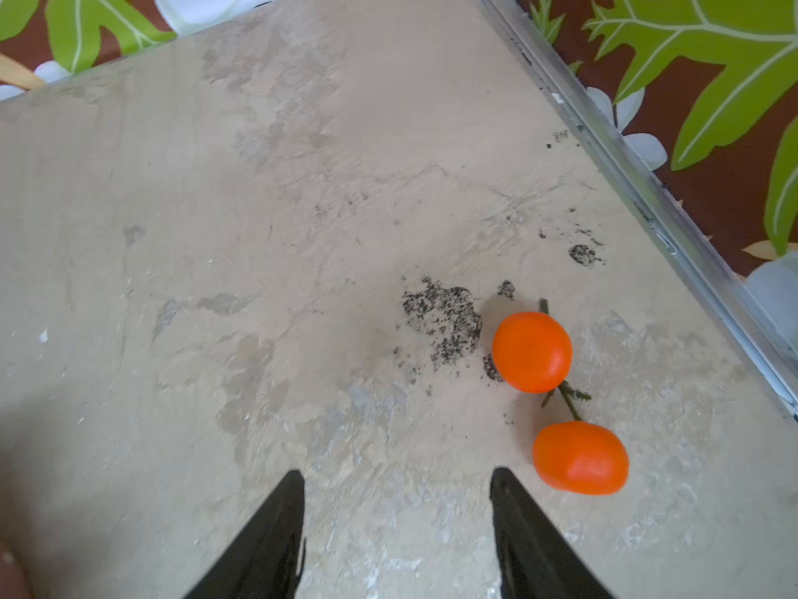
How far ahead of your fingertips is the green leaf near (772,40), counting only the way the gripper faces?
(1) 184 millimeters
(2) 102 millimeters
(1) 184 millimeters
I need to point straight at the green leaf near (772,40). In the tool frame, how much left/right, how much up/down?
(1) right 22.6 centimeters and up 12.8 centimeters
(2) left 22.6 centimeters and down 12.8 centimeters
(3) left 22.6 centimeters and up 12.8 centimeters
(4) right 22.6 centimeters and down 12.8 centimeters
(1) right 22.6 centimeters and up 12.8 centimeters
